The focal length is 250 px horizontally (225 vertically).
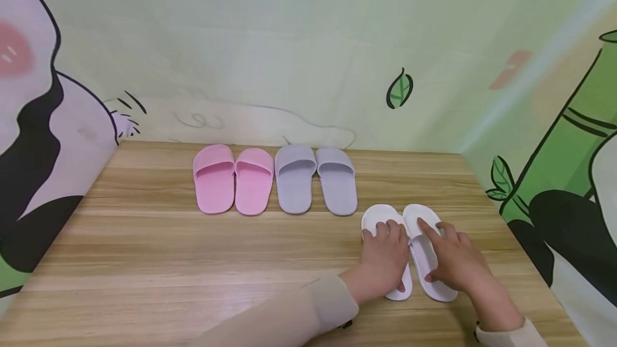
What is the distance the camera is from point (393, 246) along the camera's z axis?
0.44 metres

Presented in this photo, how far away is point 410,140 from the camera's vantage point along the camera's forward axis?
72.9 cm

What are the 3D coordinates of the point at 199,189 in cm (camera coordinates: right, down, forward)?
(-26.7, 4.2, 58.9)

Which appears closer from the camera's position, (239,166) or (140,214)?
(140,214)

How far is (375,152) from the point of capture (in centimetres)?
76.2

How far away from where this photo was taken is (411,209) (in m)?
0.61

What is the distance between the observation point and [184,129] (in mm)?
650

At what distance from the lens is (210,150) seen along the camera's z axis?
664mm

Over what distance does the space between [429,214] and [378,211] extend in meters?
0.12

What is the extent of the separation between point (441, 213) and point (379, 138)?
275 millimetres

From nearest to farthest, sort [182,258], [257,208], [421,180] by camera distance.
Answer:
[182,258] < [257,208] < [421,180]

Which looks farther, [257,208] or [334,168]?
[334,168]

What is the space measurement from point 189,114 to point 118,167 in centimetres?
23.0

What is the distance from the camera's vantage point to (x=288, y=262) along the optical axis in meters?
0.51

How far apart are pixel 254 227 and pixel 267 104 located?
317mm

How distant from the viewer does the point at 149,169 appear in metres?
0.62

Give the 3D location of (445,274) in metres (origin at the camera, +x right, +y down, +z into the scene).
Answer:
(0.226, 0.191, 0.425)

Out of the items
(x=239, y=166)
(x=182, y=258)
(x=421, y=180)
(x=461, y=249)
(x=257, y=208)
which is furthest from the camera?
(x=421, y=180)

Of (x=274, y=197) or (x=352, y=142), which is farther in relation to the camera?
(x=352, y=142)

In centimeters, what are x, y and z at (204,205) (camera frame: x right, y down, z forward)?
(-24.3, 8.0, 56.2)

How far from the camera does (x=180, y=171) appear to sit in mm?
627

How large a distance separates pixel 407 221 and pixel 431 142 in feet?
1.01

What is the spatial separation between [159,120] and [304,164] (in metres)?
0.38
